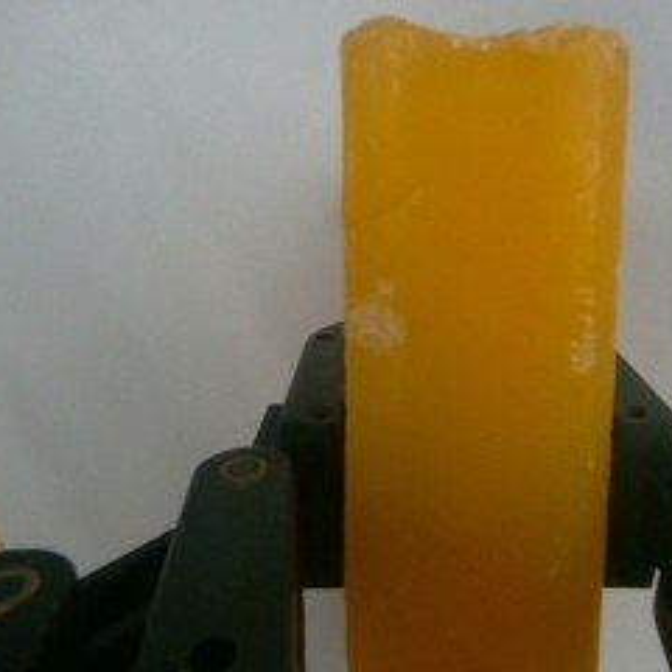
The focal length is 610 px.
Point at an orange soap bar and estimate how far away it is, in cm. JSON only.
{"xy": [485, 119], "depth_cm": 6.6}
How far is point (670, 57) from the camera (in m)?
0.160
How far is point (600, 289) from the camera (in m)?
0.069
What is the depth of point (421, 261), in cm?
6.9
